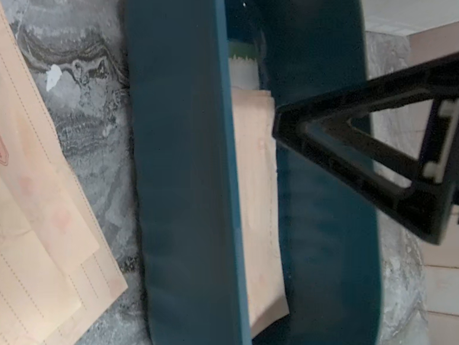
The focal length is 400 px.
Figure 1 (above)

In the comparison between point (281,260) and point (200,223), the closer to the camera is point (200,223).
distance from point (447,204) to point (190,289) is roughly 9.8 cm
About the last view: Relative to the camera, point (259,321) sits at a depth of 27.6 cm.
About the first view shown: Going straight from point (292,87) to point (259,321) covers 14.8 cm.
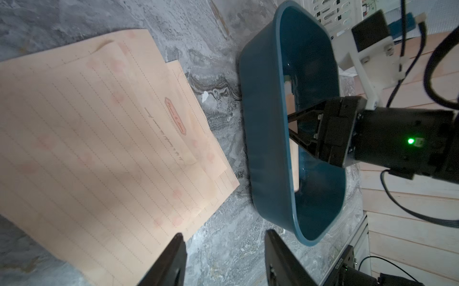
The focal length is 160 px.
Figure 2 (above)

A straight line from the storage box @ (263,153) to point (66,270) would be 17.1 cm long.
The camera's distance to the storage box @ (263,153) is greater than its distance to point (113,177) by 5.5 cm.
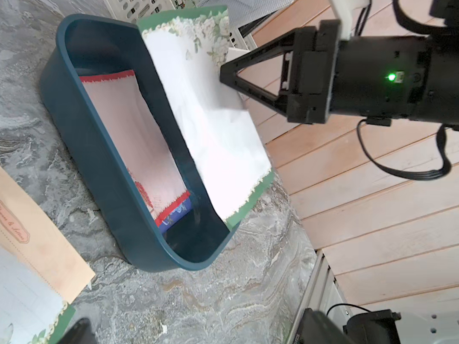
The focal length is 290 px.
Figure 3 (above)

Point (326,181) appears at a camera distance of 69.6 cm.
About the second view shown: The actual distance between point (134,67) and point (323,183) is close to 28.6 cm.
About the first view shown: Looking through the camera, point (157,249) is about 19.4 cm away.
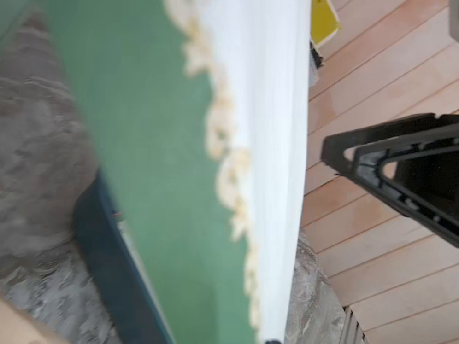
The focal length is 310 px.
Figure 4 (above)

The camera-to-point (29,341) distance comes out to 21.0 cm.
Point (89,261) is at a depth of 28.1 cm.
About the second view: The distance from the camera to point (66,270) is 10.1 cm.
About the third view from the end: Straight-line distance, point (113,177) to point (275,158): 13.7 cm.
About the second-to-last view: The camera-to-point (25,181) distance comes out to 21.3 cm.
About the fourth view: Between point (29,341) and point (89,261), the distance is 7.7 cm.
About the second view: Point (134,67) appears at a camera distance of 12.7 cm.
